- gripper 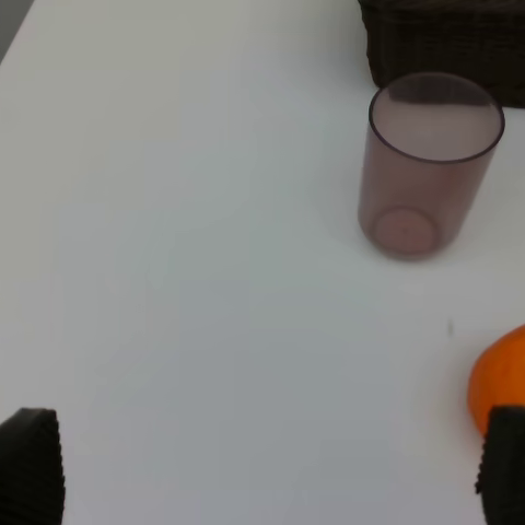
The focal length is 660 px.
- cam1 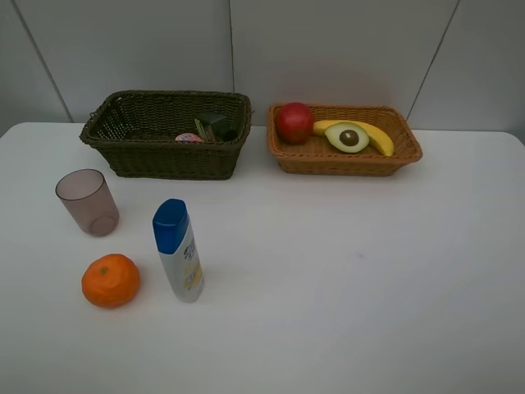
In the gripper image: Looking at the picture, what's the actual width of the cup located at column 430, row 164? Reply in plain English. Around 6.9 centimeters across.
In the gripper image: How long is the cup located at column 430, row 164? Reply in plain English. Roughly 11.1 centimeters at its longest.
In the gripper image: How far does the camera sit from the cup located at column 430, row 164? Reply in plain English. Roughly 33.6 centimeters.
